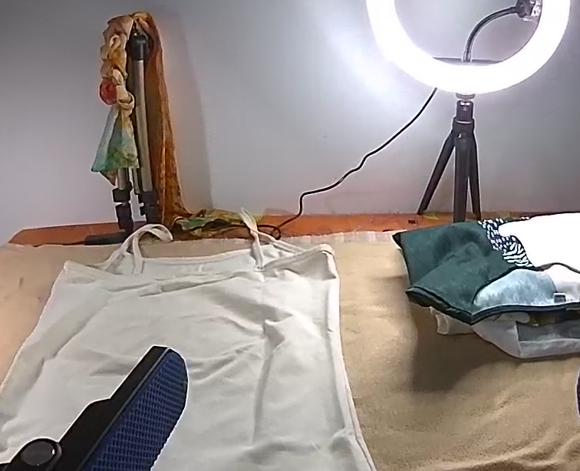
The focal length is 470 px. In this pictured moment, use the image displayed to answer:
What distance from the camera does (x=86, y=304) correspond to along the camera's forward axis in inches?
21.11

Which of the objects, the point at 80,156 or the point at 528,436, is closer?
the point at 528,436

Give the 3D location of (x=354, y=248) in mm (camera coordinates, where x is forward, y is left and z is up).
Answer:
(638, -87, -17)

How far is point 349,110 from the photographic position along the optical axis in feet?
2.210

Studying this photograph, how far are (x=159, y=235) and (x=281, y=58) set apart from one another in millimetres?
308

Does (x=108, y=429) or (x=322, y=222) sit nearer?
(x=108, y=429)

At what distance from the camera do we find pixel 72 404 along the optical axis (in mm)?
394

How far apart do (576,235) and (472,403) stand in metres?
0.274

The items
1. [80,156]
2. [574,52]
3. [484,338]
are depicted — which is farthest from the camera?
[80,156]

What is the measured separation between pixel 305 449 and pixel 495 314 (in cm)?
21.9

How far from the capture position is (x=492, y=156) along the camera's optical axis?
697 mm

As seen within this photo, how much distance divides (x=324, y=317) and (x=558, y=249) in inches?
11.20

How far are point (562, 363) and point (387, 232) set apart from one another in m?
0.335

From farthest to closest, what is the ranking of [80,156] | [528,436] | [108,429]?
[80,156]
[528,436]
[108,429]

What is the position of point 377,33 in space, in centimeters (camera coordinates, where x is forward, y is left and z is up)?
(56.5, -10.5, 26.1)

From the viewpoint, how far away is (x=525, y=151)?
68.9cm

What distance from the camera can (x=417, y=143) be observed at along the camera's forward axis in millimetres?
690

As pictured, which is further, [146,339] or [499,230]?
[499,230]

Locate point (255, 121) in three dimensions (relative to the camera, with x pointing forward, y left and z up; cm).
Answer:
(68.9, 5.3, 16.8)

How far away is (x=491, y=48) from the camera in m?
0.554

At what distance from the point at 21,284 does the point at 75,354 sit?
21.6 cm

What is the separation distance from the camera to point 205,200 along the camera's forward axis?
0.754 m

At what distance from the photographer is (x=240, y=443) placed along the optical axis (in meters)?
0.353
